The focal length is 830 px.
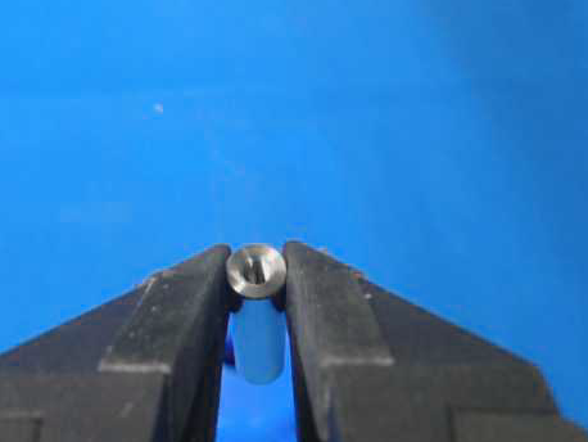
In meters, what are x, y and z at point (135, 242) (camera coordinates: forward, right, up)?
(0.312, -0.060, -0.008)

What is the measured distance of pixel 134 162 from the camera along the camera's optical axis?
33.5cm

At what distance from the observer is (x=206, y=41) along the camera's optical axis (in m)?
0.377

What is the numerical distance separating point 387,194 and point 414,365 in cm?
24.2

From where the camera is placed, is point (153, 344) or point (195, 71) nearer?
point (153, 344)

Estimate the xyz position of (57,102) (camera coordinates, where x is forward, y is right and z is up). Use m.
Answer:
(0.352, -0.101, 0.051)

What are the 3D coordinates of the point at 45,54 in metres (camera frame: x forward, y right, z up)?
(0.368, -0.110, 0.074)

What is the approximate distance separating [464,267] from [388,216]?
35 millimetres

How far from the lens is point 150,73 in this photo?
0.363 metres

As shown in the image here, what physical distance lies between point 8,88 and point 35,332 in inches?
4.80

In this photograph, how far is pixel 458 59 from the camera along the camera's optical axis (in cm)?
37.9

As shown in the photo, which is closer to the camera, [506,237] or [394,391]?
[394,391]

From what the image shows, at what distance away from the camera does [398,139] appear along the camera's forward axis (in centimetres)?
35.1

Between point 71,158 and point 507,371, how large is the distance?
0.270 m

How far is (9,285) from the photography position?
0.978ft

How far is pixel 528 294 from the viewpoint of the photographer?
0.314 meters

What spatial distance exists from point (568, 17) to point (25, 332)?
28.3 centimetres

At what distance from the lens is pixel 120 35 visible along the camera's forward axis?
37.7 cm

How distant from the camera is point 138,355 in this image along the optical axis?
0.098m

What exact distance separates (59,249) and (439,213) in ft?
0.483

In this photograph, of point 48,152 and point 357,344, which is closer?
point 357,344
